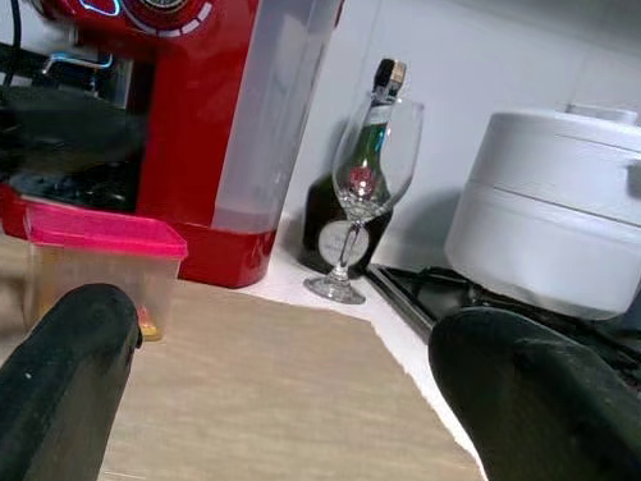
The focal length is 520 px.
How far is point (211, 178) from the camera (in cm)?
44.4
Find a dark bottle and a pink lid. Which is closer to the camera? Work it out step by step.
Dark bottle: pixel (320, 218), depth ≈ 59.5 cm
Pink lid: pixel (105, 229), depth ≈ 30.6 cm
Depths: 30.6 < 59.5
Closer to the camera: pink lid
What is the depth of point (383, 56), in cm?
64.6
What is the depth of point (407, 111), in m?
0.493
